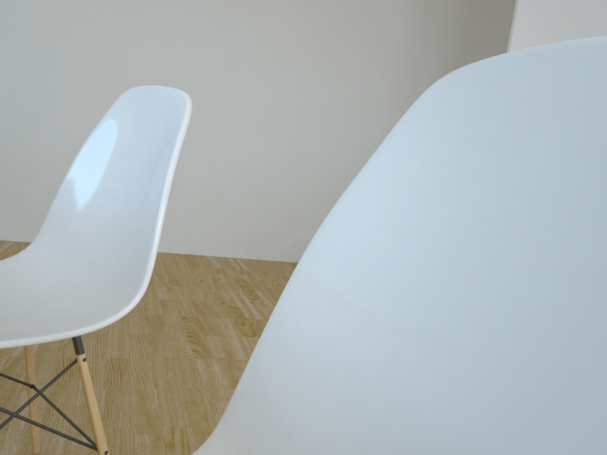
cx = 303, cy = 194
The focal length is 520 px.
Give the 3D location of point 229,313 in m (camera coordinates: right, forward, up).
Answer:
(-0.35, 2.49, -0.56)

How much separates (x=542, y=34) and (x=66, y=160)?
9.18ft

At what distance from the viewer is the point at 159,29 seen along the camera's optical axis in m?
3.32

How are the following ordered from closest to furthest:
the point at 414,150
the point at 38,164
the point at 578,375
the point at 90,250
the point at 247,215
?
the point at 578,375, the point at 414,150, the point at 90,250, the point at 38,164, the point at 247,215

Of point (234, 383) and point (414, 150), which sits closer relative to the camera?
point (414, 150)

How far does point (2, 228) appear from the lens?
317 cm

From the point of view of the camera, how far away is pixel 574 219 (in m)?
0.27

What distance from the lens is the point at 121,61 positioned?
10.7 ft

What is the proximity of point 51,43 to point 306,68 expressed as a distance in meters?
1.62

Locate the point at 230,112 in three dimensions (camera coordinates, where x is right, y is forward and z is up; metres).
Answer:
(-0.49, 3.54, 0.55)

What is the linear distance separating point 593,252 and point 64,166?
3.41 meters

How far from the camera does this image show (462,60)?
408cm

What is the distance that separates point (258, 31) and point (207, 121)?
70 centimetres

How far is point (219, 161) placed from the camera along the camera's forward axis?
3.55 meters

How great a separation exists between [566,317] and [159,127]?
94 cm

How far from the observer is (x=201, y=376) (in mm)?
1792

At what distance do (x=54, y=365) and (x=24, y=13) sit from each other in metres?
2.26

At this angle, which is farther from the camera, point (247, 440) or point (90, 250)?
point (90, 250)

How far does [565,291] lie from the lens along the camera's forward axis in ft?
0.84

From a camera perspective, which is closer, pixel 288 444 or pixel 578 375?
pixel 578 375

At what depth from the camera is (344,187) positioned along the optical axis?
12.8 feet

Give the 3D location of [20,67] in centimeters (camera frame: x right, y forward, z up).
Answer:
(-167, 309, 75)

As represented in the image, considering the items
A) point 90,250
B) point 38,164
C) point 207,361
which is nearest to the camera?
point 90,250
